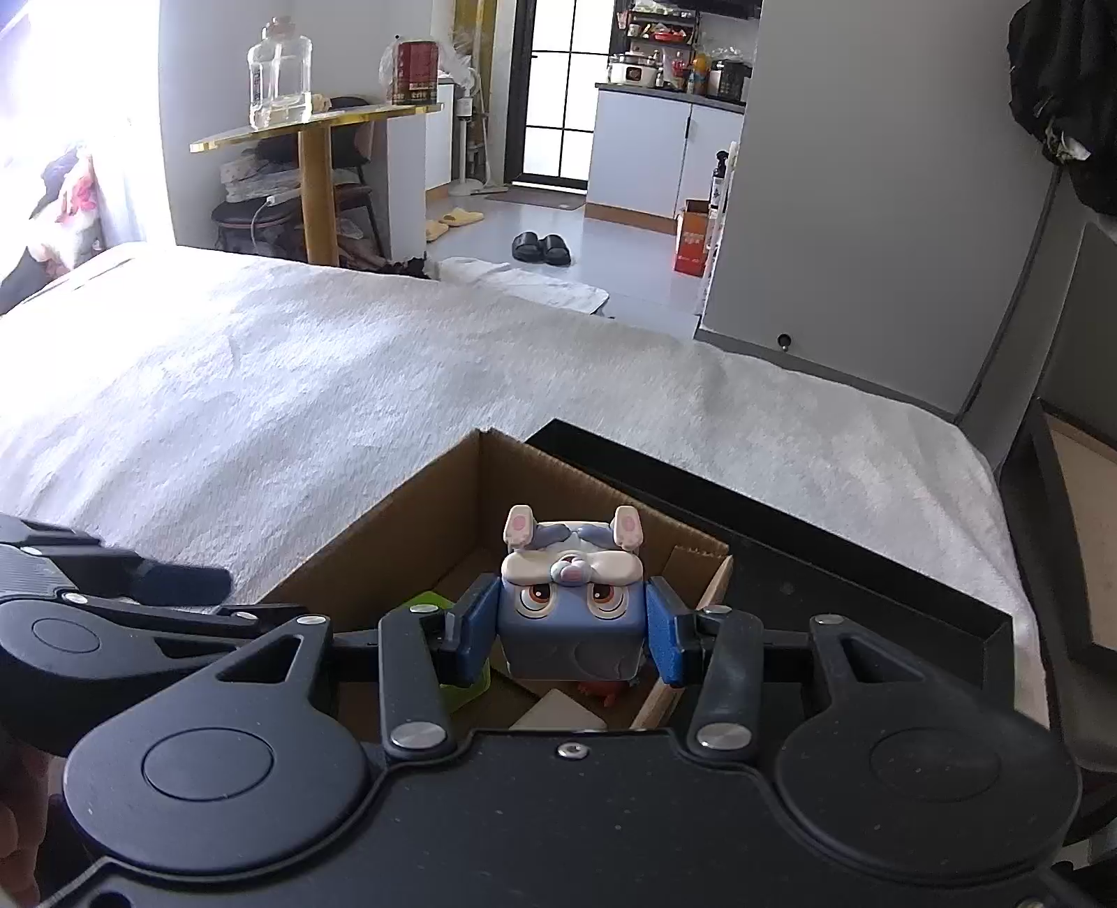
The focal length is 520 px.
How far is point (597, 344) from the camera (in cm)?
56.2
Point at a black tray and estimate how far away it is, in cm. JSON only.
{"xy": [837, 552], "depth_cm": 32.9}
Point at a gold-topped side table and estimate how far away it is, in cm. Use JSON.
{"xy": [313, 126], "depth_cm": 63.8}
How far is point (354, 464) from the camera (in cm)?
38.1
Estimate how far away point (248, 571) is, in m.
0.29
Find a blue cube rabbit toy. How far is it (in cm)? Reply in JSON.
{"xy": [571, 615], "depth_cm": 12.5}
